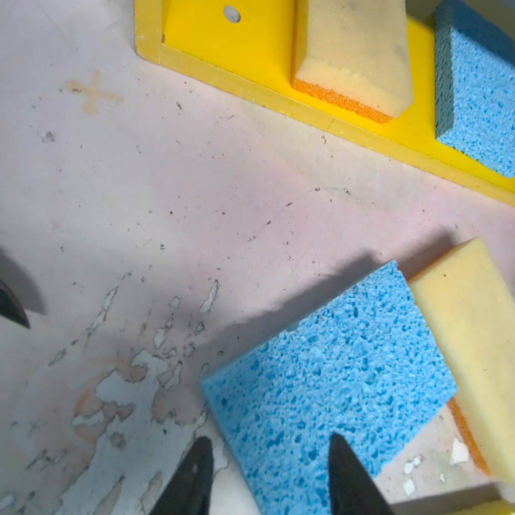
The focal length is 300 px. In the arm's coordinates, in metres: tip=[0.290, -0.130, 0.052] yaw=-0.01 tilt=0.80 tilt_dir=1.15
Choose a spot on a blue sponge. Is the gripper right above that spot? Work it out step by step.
Blue sponge: pixel (333, 372)
Spot straight below the gripper: (235, 429)
Offset right in the picture: about 0.046 m
Offset up in the picture: about 0.019 m
Picture right, in the arm's axes = (cos(yaw), sin(yaw)) = (cos(-0.01), sin(-0.01)) = (1.000, -0.010)
Picture up, in the arm's axes = (-sin(yaw), cos(yaw)) = (0.010, 1.000)
Move = offset right * picture right + offset up * picture up = 0.046 * (1.000, -0.010) + 0.019 * (0.010, 1.000) = (0.046, 0.019) m
Target = tip + move = (0.290, -0.130) + (0.046, 0.019) = (0.336, -0.111) m
Length of the move = sqrt(0.046^2 + 0.019^2) = 0.050 m
Lined up (within 0.02 m)? 0.050 >= 0.02, so no
